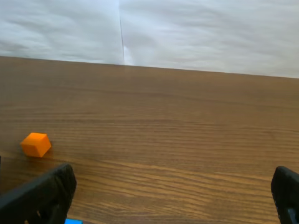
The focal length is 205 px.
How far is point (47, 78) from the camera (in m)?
0.549
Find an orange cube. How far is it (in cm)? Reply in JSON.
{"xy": [36, 145], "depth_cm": 31.1}
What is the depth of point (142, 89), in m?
0.515
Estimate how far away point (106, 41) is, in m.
0.610
